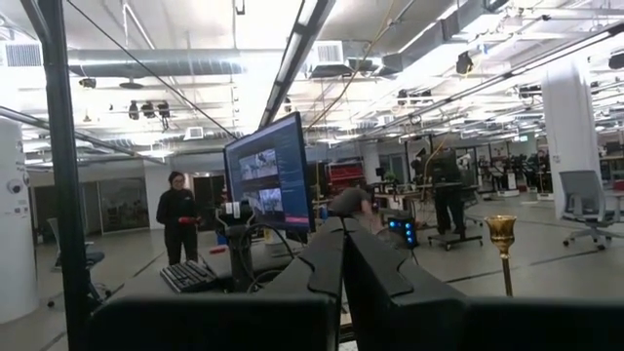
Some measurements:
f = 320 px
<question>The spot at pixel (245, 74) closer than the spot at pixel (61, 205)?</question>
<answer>No.</answer>
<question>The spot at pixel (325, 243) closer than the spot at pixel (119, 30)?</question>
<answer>Yes.</answer>
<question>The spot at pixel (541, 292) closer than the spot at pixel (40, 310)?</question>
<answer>Yes.</answer>
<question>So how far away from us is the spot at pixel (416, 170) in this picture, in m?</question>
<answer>5.13 meters.</answer>
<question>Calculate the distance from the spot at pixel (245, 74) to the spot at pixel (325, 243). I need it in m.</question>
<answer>3.59 meters.</answer>
